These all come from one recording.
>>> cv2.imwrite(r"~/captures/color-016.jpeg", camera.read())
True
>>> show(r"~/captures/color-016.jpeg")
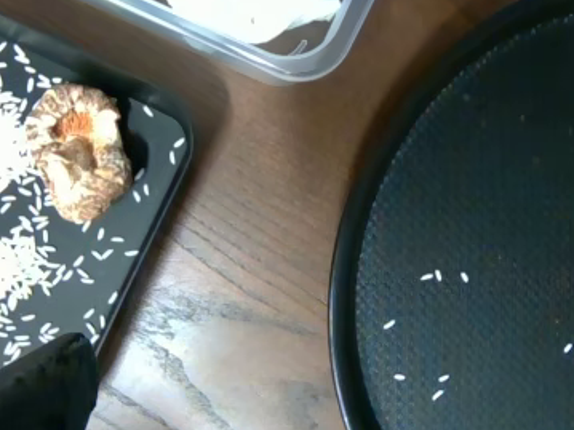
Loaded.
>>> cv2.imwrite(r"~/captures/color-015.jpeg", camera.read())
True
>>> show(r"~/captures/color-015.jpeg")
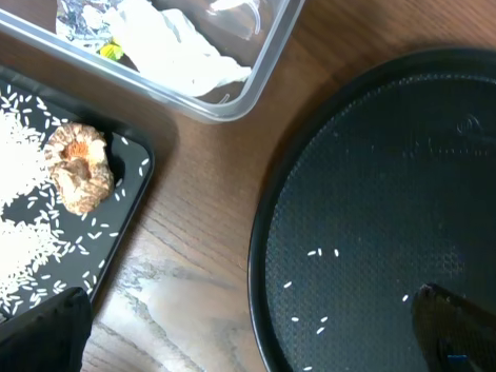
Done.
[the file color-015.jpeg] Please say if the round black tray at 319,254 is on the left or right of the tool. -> right
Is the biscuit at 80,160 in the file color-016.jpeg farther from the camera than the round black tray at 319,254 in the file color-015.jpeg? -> No.
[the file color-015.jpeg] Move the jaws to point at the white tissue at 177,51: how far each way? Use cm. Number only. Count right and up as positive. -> (-5.4, 4.9)
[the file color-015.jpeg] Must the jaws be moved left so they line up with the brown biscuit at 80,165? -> Yes.
